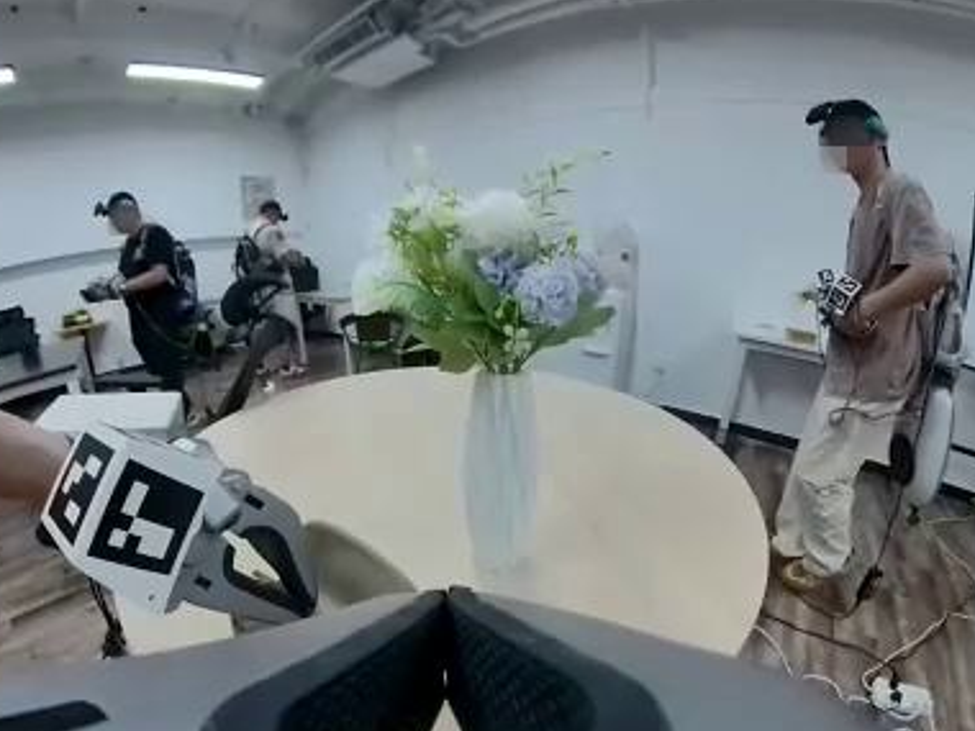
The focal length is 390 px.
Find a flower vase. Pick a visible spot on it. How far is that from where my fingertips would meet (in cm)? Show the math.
Where the fingertips would meet: pixel (430, 581), depth: about 10.7 cm
Flower vase: pixel (501, 450), depth: about 32.8 cm
Forward = object depth - fingertip depth = 32.8 - 10.7 = 22.1 cm
Right of the fingertips: about 4.7 cm
Down from the fingertips: about -0.9 cm
Total distance = sqrt(forward^2 + right^2 + down^2) = sqrt(22.1^2 + 4.7^2 + (-0.9)^2) = 22.6 cm
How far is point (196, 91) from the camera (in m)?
2.90
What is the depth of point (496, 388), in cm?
31.3
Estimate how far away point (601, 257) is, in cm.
239.7
